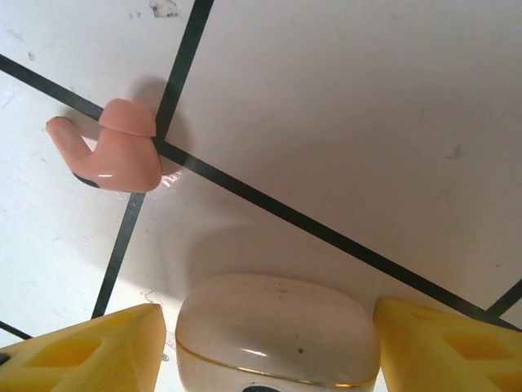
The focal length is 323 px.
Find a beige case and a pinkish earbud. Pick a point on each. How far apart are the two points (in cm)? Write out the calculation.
Beige case: at (277, 331), depth ≈ 7.4 cm
Pinkish earbud: at (115, 154), depth ≈ 7.3 cm
Gap across the image ≈ 5.5 cm
Depth gap = 7.4 - 7.3 = 0.1 cm
Distance = sqrt(gap across the image^2 + depth gap^2) = sqrt(5.5^2 + 0.1^2) = 5.5 cm
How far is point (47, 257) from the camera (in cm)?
10.6
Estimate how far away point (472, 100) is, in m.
0.066
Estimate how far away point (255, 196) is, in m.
0.083
